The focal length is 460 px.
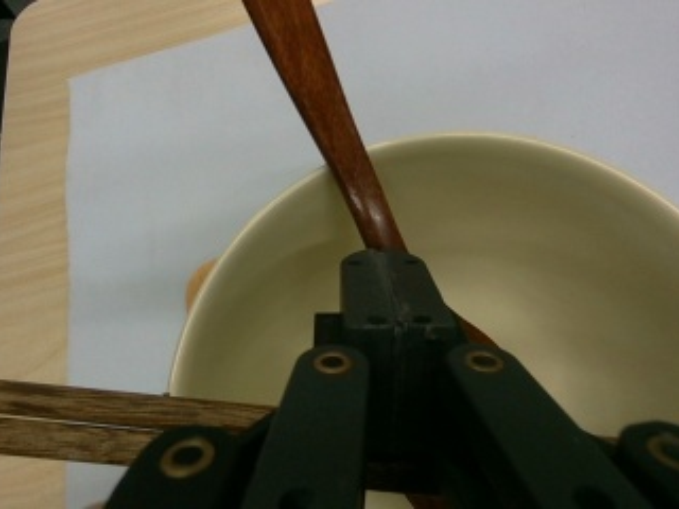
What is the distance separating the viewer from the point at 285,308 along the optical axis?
5.00 inches

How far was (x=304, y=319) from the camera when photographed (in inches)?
5.14

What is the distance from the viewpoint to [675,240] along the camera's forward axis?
0.097m

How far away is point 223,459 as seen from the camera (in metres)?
0.055

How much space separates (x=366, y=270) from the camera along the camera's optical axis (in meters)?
0.098

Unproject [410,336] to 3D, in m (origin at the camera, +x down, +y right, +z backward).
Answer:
(0.014, 0.012, -0.077)

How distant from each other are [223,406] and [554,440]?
5.4cm

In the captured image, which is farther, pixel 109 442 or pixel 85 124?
pixel 85 124

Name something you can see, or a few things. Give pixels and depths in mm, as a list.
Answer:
- cream bowl (580, 191): 107 mm
- dark wooden spoon (317, 96): 104 mm

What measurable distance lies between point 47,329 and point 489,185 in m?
0.196

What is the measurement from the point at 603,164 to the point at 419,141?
1.62 inches

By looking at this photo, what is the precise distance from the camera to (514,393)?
6.3 cm

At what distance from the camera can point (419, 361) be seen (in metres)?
0.078

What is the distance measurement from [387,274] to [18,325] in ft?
0.632

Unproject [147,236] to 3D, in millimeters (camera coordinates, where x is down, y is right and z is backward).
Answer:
(-8, -80, -192)

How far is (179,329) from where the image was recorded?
0.574 ft

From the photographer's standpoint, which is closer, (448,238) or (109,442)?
(109,442)

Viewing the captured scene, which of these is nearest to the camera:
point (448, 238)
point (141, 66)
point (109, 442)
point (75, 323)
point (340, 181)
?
point (109, 442)
